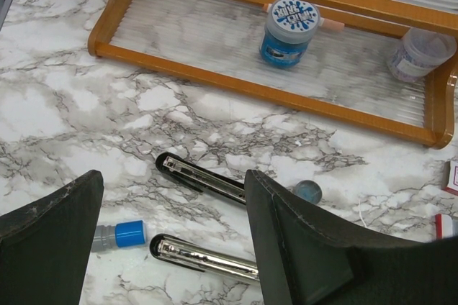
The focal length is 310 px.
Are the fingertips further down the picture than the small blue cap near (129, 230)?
no
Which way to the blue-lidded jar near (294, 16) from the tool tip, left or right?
right
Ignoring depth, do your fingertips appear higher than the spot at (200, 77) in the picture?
no
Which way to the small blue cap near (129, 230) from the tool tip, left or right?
left
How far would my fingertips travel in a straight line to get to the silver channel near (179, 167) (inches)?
8.8
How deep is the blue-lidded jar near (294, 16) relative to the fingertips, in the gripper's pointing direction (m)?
0.289
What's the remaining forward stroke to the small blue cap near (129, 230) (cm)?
6.3
